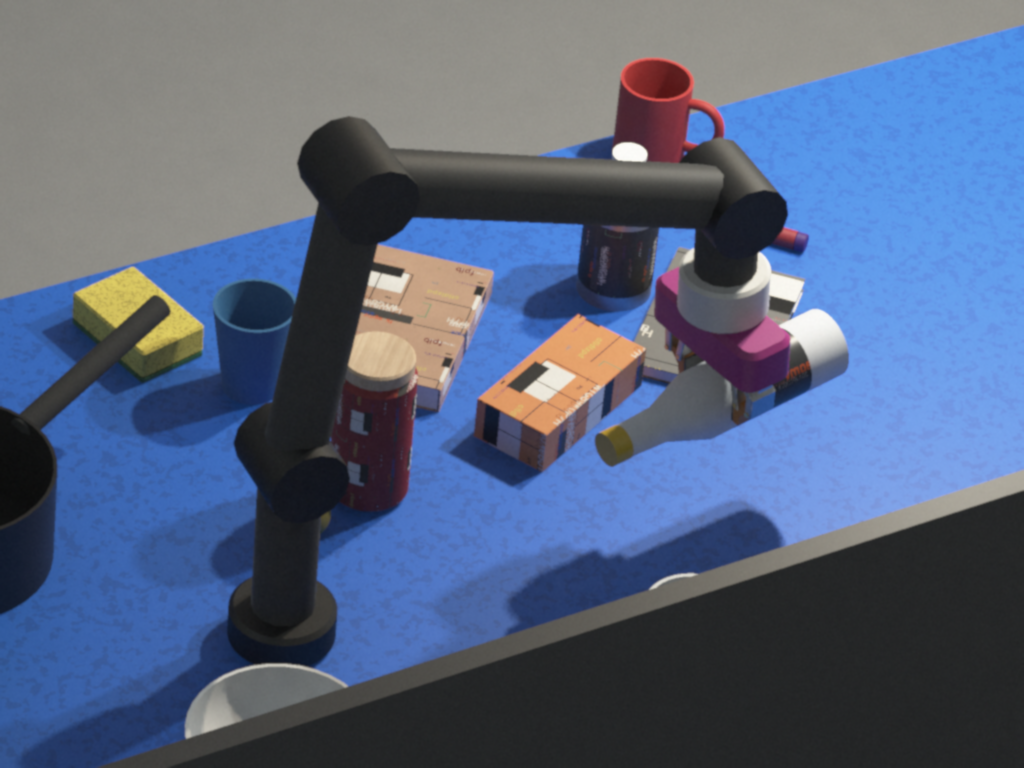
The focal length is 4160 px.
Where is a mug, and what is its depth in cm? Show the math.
Pixel: (659, 109)
Edge pixels: (617, 105), (722, 118)
Apparent size = sqrt((722 - 617)^2 + (118 - 105)^2) = 106 px
Physical size ≈ 9.8 cm
Distance = focal length * physical size / apparent size = 4160 * 9.8 / 106 = 384.6 cm
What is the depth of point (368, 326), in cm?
362.5
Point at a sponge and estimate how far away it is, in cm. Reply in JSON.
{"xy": [123, 300], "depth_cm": 361.2}
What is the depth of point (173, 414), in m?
3.554
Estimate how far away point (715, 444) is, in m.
3.580
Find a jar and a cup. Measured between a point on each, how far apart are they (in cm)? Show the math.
Jar: pixel (377, 421), depth ≈ 340.7 cm
Cup: pixel (251, 337), depth ≈ 351.1 cm
Difference in the image plane ≈ 13.0 cm
Depth difference = 351.1 - 340.7 = 10.4 cm
Distance = sqrt(difference in the image plane^2 + depth difference^2) = sqrt(13.0^2 + 10.4^2) = 16.6 cm
